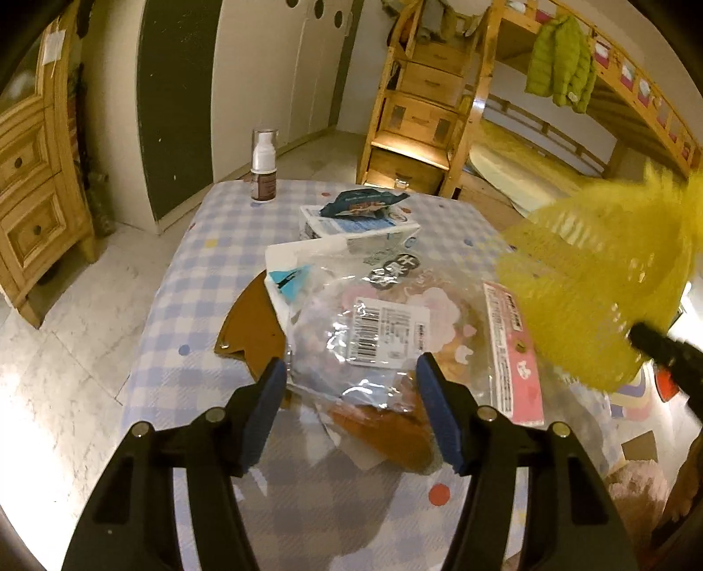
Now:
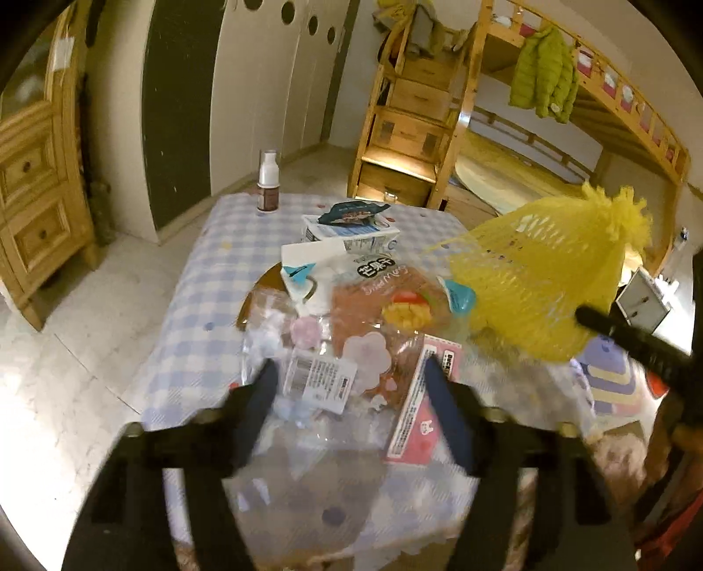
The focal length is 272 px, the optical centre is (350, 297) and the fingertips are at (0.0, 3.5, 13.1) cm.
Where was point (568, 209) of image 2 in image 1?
[629, 204]
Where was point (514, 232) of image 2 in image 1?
[561, 230]
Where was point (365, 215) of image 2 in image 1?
[378, 207]
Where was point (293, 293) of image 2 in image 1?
[280, 310]
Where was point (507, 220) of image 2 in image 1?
[551, 215]
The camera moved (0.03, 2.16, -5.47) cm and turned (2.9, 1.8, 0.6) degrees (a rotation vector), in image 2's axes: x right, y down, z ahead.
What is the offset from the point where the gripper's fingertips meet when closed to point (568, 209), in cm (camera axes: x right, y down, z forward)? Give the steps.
In image 1: (629, 204)
Lens distortion: too large to triangulate
Estimated depth ≈ 15.2 cm
Right of the camera ≈ 17.0 cm
Down from the camera ≈ -6.9 cm
Offset = (right, down, depth) - fingertips = (17.0, -6.9, 15.2) - (0.0, 3.5, 13.1) = (17.0, -10.4, 2.1) cm
Between the fingers? no
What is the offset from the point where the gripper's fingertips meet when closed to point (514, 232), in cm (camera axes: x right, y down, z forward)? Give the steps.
In image 1: (561, 230)
Lens distortion: too large to triangulate
Estimated depth ≈ 19.1 cm
Right of the camera ≈ 13.6 cm
Down from the camera ≈ -5.4 cm
Offset = (right, down, depth) - fingertips = (13.6, -5.4, 19.1) - (0.0, 3.5, 13.1) = (13.6, -8.9, 6.0) cm
Between the fingers? no
